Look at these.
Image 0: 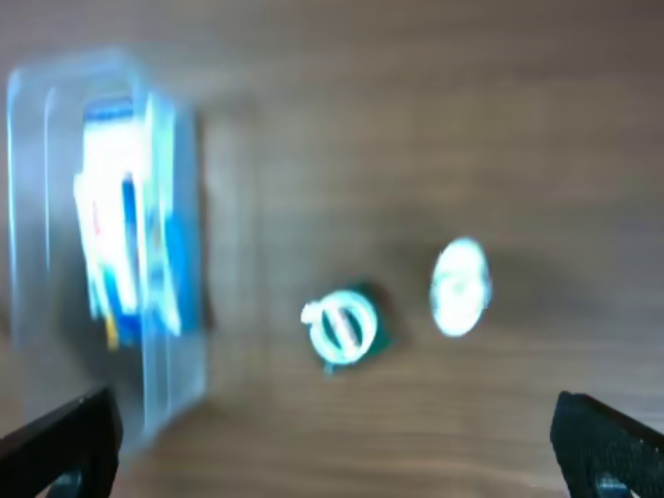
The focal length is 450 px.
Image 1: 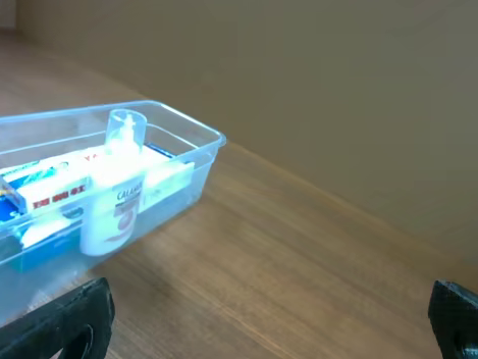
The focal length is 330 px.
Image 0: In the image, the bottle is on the right.
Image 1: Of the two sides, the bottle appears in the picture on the left.
